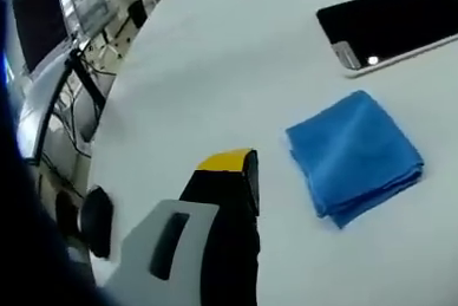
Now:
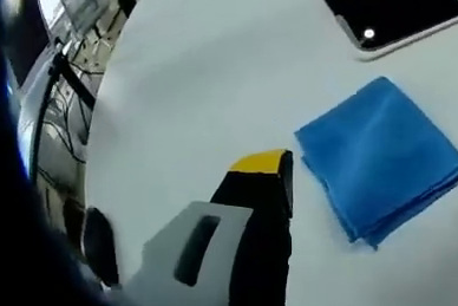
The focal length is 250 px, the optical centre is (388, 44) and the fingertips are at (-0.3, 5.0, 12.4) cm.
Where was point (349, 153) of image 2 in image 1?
[329, 148]
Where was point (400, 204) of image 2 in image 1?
[364, 191]
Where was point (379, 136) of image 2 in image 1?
[353, 137]
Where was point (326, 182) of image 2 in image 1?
[307, 170]
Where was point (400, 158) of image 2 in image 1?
[368, 156]
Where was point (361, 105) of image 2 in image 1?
[340, 112]
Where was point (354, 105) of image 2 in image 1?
[334, 112]
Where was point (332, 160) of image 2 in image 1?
[314, 153]
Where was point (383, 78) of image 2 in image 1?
[361, 91]
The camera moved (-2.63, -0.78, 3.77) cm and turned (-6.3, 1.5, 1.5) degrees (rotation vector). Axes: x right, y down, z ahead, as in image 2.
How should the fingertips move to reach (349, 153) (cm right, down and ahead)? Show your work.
Same point in image 1: (329, 148)
Lens distortion: too large to triangulate
Depth by eye ≈ 15.7 cm
Right of the camera ≈ -2.6 cm
Down from the camera ≈ 7.4 cm
Offset = (right, down, depth) − fingertips = (-2.6, 7.4, 15.7) − (-0.3, 5.0, 12.4) = (-2.3, 2.4, 3.3) cm
Would the fingertips close on that exact spot? no
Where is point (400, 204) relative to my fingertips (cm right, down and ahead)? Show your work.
Same point in image 1: (364, 191)
Lens distortion: too large to triangulate
Depth by eye ≈ 13.0 cm
Right of the camera ≈ 0.8 cm
Down from the camera ≈ 9.8 cm
Offset = (right, down, depth) − fingertips = (0.8, 9.8, 13.0) − (-0.3, 5.0, 12.4) = (1.1, 4.8, 0.6) cm
Would the fingertips close on that exact spot? no
